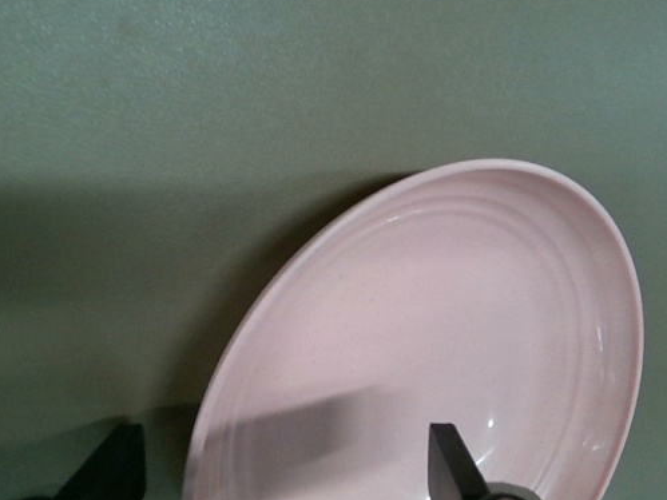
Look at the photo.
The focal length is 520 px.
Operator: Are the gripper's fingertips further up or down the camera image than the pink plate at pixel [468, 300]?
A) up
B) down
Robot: B
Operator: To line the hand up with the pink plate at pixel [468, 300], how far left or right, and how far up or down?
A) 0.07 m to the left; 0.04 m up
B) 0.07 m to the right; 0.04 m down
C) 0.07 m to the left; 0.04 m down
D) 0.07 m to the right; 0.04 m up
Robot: D
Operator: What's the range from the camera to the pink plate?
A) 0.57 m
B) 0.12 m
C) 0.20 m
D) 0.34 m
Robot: C
